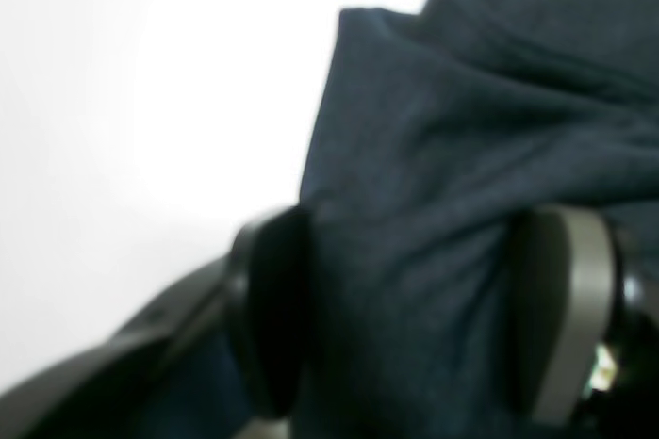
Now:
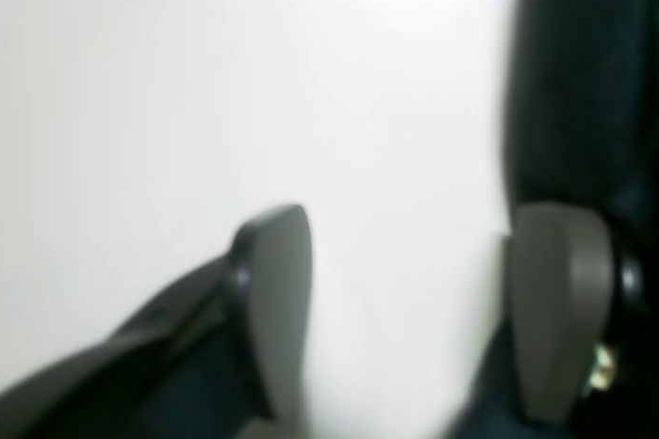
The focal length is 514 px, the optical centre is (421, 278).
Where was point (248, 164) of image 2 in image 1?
[21, 276]
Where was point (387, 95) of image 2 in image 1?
[147, 223]
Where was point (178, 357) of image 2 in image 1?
on the gripper
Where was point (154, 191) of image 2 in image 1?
out of view
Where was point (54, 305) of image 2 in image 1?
out of view
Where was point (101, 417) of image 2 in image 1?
on the gripper
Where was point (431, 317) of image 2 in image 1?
hidden
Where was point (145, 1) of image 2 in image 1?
out of view
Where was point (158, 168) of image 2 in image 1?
out of view
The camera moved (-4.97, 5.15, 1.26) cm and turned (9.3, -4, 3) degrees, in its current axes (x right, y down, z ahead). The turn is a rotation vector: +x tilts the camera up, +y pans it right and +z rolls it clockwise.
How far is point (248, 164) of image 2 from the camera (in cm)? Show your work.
In image 1: (21, 276)
Lens distortion: small
With the camera's turn undone = (21, 276) rotated by (-9.3, 4, -3) degrees = (73, 378)
Disparity in y = 378 − 164 = 214 px
Pixels from centre = 378 − 278 = 100 px
Depth = (focal length × move down − pixels from centre × move ahead) ÷ disparity = (514 × 5.15 − 100 × 1.26) ÷ 214 = (2647.1 − 126) ÷ 214 = 2521.1 ÷ 214 = 11.8 cm
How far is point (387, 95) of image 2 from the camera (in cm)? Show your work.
In image 1: (147, 223)
Lens distortion: small
With the camera's turn undone = (147, 223) rotated by (-9.3, 4, -3) degrees = (192, 320)
Disparity in y = 320 − 95 = 225 px
Pixels from centre = 320 − 278 = 42 px
Depth = (focal length × move down − pixels from centre × move ahead) ÷ disparity = (514 × 5.15 − 42 × 1.26) ÷ 225 = (2647.1 − 52.92) ÷ 225 = 2594.18 ÷ 225 = 11.5 cm
